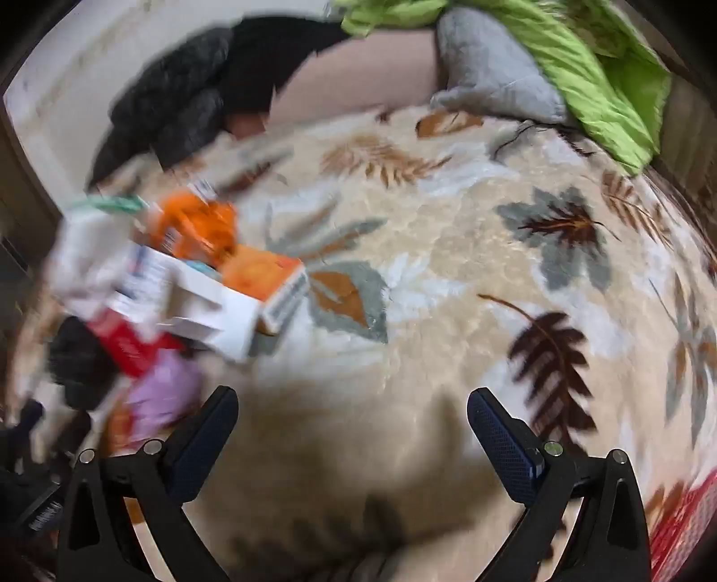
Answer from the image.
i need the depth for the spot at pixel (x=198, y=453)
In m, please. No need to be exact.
Approximately 0.07 m.

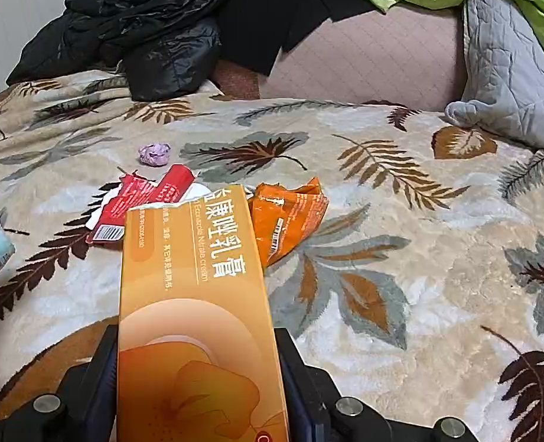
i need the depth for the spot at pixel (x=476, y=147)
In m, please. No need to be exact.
Approximately 0.47 m.

